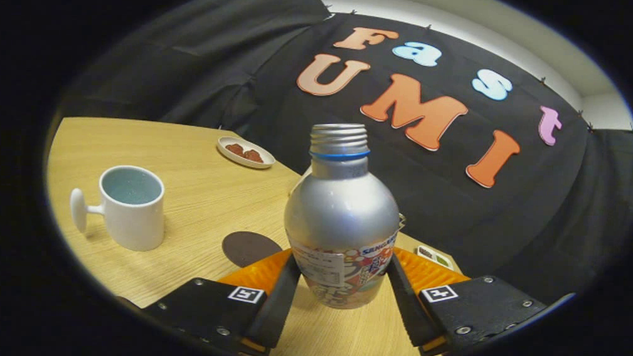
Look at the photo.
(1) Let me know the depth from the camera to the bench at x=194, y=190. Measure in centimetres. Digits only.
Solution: 33.8
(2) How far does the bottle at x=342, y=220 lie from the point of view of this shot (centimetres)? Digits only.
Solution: 9.0
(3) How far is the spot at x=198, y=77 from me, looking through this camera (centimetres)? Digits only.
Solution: 68.1
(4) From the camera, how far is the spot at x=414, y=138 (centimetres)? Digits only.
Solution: 73.0
